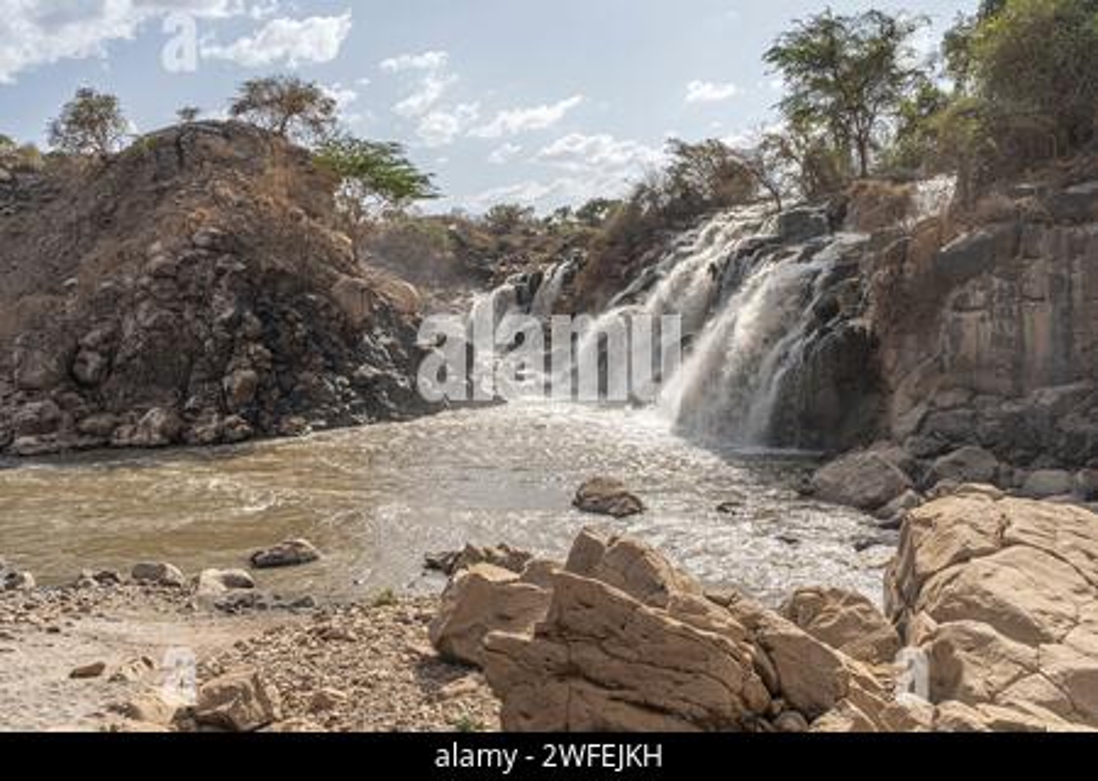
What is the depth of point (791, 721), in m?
5.164
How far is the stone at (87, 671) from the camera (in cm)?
687.3
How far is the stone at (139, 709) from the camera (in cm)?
572.7
